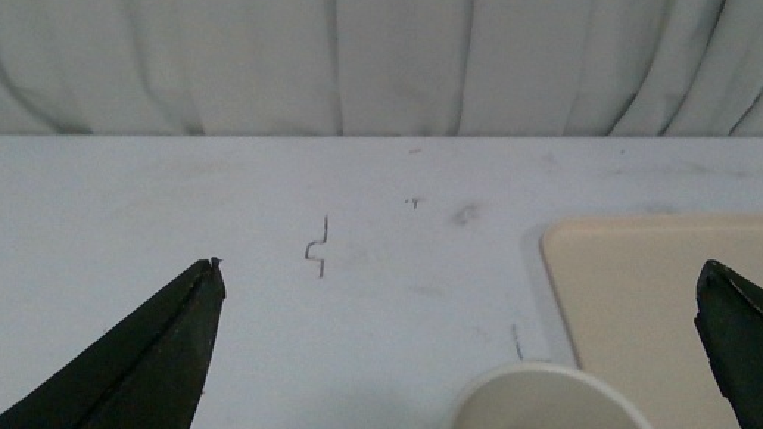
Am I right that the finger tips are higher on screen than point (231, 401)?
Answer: Yes.
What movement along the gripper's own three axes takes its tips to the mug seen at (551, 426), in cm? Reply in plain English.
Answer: The gripper-frame move from the fingertips to the mug seen at (551, 426) is 7.0 centimetres right, 20.6 centimetres down and 10.3 centimetres forward.
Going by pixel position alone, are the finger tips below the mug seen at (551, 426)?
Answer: No.
